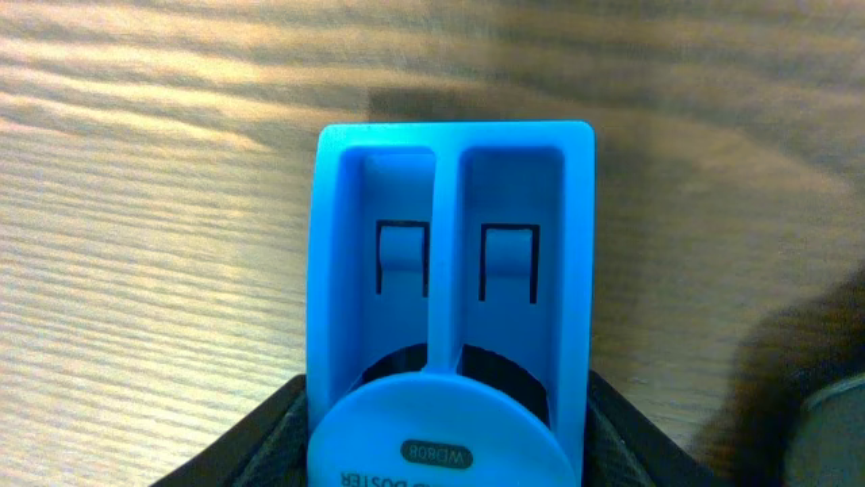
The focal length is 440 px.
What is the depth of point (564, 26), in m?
0.10
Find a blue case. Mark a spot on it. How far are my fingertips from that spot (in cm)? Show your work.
Where the fingertips would meet: pixel (431, 399), depth ≈ 9.5 cm
Blue case: pixel (452, 227), depth ≈ 7.8 cm
Ahead = object depth − fingertip depth = 7.8 − 9.5 = -1.7 cm
Right of the fingertips ≈ 0.4 cm
Down from the fingertips ≈ -3.7 cm
Distance = √(ahead² + right² + down²) = √((-1.7)² + 0.4² + (-3.7)²) = 4.1 cm
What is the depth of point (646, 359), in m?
0.10
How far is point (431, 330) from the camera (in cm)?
7.7
